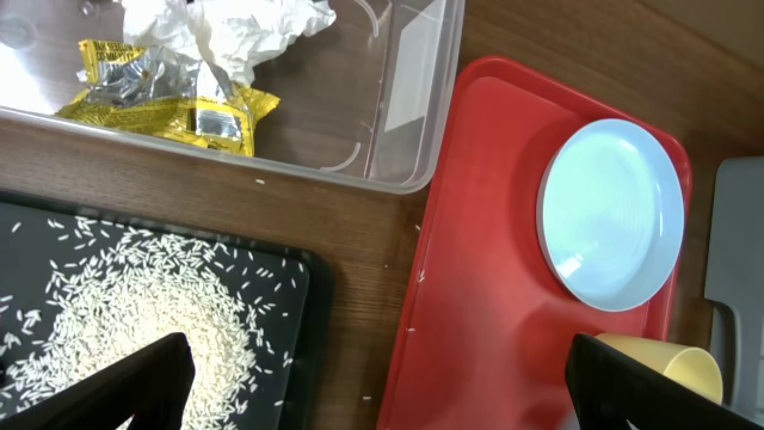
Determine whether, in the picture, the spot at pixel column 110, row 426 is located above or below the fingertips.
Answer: below
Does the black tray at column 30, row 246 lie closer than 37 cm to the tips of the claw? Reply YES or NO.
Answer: YES
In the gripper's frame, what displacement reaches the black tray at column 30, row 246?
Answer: left: 21.6 cm; down: 4.8 cm; forward: 13.2 cm
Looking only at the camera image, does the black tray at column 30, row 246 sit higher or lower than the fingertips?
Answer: higher
